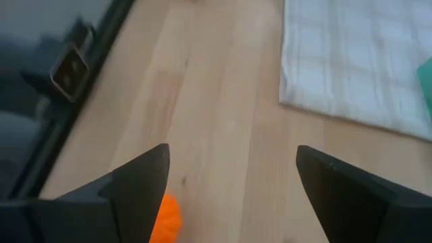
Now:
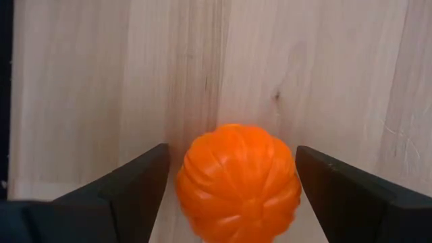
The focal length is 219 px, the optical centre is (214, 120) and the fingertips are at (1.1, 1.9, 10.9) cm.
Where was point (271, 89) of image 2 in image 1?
[180, 177]
